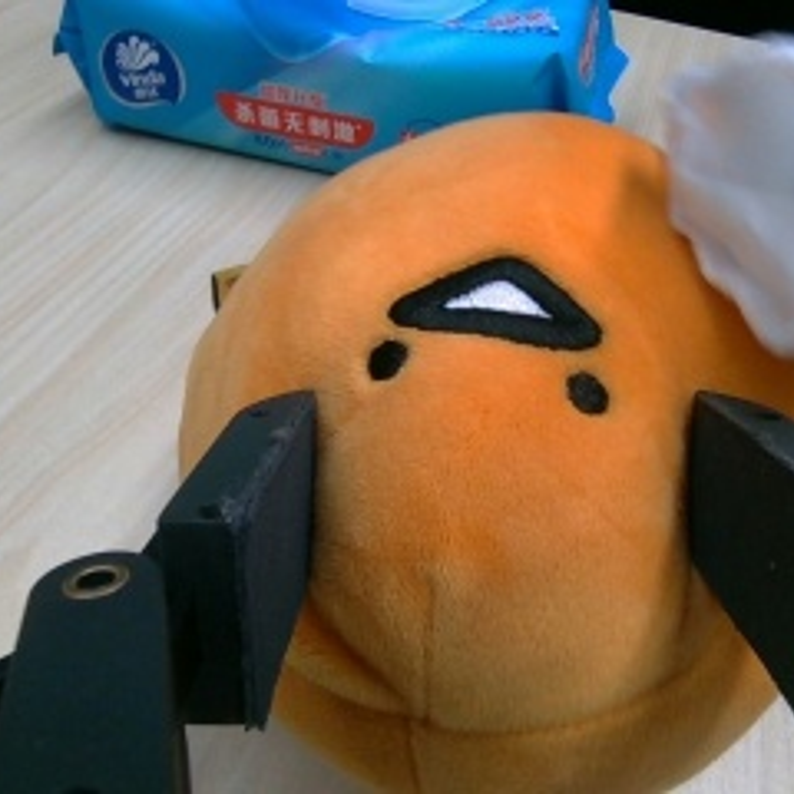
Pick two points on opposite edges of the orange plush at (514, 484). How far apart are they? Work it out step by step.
Physical span ≈ 10.1 cm
Endpoints: (286, 225), (736, 736)
Apparent span = √((736 − 286)² + (736 − 225)²) = 681 px
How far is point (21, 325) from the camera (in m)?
0.221
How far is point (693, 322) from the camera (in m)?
0.099
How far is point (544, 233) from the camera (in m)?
0.100
